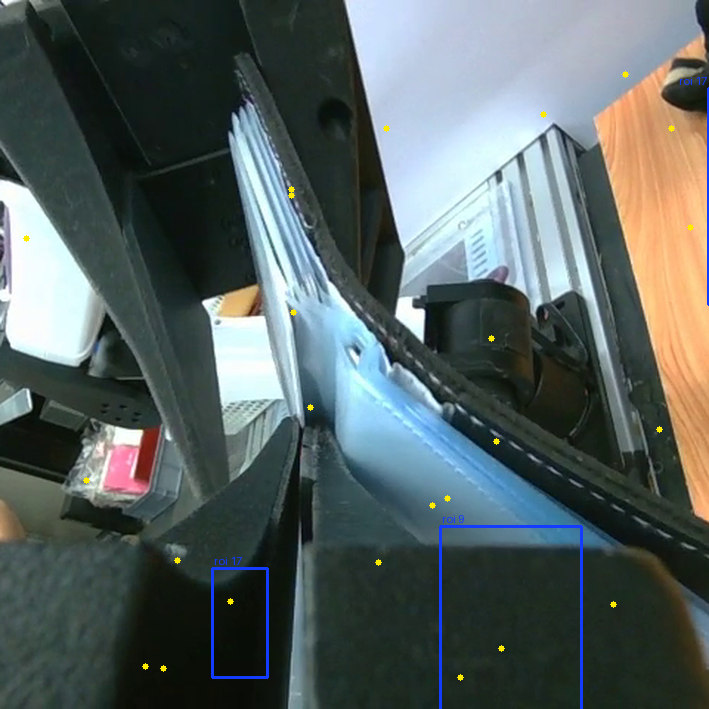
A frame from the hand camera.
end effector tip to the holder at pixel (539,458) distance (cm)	6
